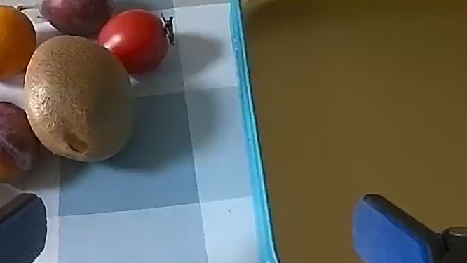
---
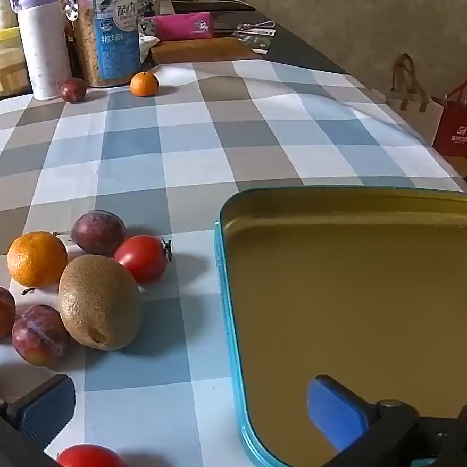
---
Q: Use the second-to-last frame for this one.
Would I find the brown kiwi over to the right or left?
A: left
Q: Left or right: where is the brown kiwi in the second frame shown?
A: left
